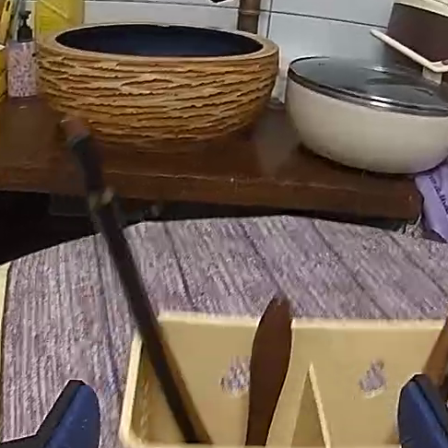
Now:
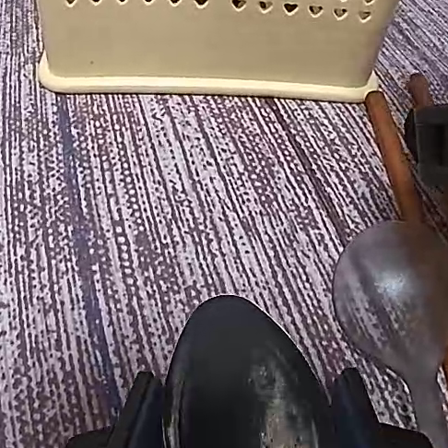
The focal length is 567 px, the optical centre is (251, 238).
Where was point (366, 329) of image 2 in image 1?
out of view
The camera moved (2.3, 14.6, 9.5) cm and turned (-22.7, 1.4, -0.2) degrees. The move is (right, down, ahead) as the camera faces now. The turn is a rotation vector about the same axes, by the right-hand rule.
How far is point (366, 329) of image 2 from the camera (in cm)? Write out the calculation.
Match in image 1: out of view, so can't triangulate
Estimated depth ≈ 14.6 cm
